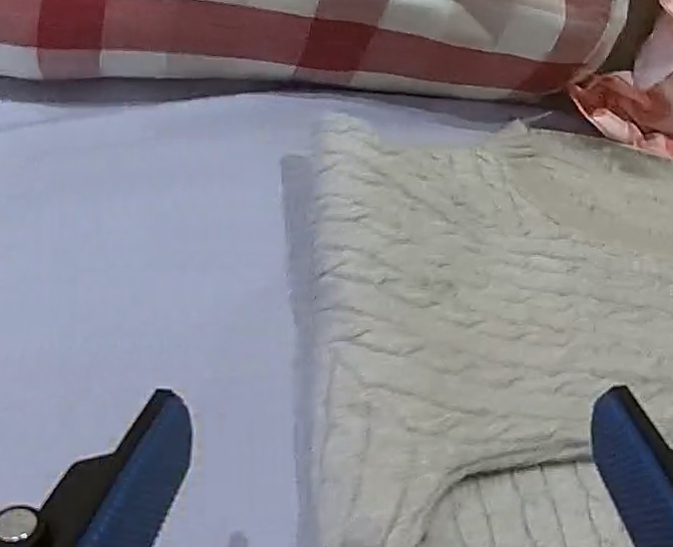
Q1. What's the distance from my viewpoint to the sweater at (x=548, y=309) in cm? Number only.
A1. 26.6

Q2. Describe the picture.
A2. A cream cable-knit garment lies on a pale sheet near a red-and-white checked cushion and some pink fabric, with two blue and black gripper fingers at the bottom.

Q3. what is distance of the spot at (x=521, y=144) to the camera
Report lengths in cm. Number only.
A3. 33.1

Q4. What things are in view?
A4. Knit sweater, checked cushion, pink fabric, pale sheet, gripper fingers

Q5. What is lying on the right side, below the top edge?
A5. A cream cable-knit sweater

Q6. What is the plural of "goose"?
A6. Geese

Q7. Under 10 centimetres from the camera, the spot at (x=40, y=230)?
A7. No

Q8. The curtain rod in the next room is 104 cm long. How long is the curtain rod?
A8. The curtain rod is 104 cm long.

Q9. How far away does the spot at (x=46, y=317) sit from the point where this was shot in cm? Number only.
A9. 21.3

